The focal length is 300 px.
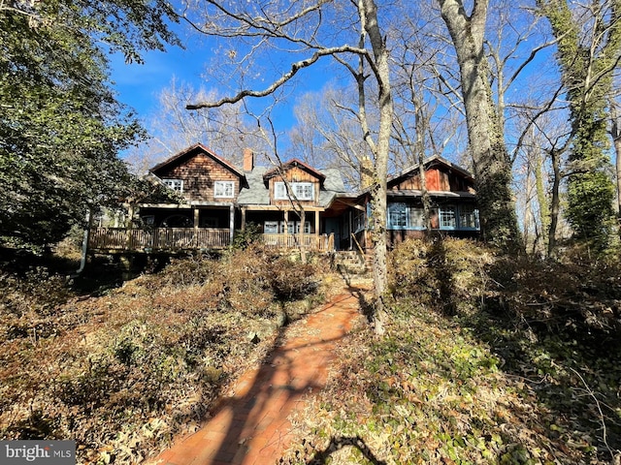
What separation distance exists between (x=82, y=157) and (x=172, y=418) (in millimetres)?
8093

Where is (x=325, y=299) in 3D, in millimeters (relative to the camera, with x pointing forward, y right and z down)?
(9109, 463, 2075)

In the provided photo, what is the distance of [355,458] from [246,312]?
4.25m

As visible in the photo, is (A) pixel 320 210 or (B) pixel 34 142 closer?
(B) pixel 34 142

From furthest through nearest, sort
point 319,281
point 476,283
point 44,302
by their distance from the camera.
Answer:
point 319,281
point 44,302
point 476,283

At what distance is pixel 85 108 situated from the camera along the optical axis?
9250 millimetres

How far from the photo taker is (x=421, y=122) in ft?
51.2

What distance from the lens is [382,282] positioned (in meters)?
5.84

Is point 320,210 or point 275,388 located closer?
point 275,388

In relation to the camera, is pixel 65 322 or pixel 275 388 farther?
pixel 65 322

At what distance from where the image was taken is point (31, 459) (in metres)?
3.06

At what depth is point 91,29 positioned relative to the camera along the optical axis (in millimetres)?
7711

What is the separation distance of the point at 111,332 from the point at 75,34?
7.48 m

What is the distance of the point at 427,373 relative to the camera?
4.22 metres

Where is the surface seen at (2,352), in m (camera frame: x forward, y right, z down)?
(4.30, -4.48, 1.74)

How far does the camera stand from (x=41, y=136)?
7055mm

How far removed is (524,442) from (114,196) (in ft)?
39.3

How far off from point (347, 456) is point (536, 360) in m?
3.10

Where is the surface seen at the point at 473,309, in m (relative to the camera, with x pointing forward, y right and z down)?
(5.86, 3.22, 1.53)

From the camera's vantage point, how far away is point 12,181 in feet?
23.9

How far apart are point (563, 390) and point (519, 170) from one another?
2483 centimetres

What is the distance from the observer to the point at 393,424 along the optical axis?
11.4 ft

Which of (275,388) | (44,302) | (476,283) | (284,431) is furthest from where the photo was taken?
(44,302)
